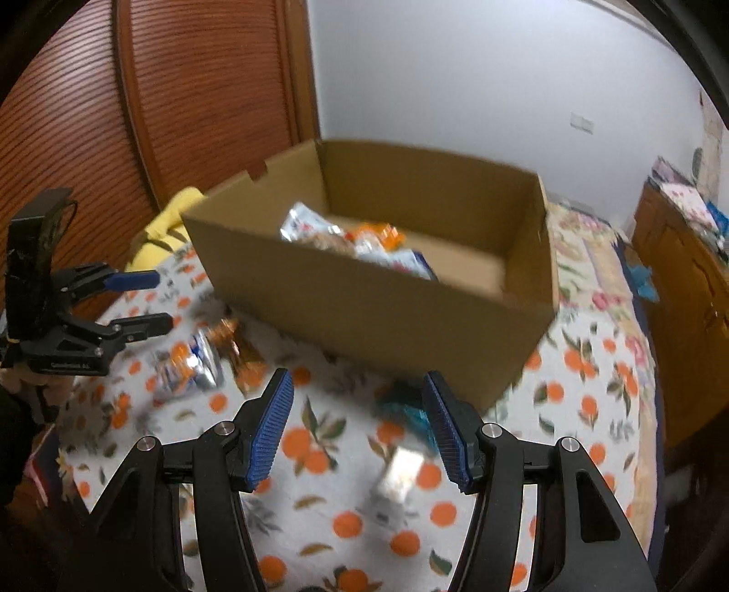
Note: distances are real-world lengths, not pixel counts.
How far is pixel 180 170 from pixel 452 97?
66.26 inches

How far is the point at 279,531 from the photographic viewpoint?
142 mm

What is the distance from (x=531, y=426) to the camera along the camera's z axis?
0.18m

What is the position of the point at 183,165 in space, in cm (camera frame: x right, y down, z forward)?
(-55.5, -43.4, 69.6)

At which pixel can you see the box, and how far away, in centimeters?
(378, 314), 17.1 centimeters

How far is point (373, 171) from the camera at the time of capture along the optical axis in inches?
13.77

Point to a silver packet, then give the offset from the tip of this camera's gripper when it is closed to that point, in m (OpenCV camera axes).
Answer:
(397,474), offset (0.027, 0.083, 0.037)

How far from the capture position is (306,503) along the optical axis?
158mm

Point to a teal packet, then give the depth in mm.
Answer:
[408, 410], 190 mm

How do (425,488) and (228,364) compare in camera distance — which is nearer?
(425,488)

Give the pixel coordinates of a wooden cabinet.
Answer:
(684, 292)

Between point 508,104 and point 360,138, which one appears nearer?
point 508,104

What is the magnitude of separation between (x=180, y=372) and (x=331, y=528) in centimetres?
19.3

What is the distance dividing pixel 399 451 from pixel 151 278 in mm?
265

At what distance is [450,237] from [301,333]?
0.24 metres

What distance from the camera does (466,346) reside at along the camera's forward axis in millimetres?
152

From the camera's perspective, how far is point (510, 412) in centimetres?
19.4

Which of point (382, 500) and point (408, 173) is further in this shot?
point (408, 173)

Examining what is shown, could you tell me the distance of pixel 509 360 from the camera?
14.0 centimetres

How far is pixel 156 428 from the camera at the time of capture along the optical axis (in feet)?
0.64

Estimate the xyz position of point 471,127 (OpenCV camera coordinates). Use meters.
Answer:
(0.771, -1.169, 1.509)
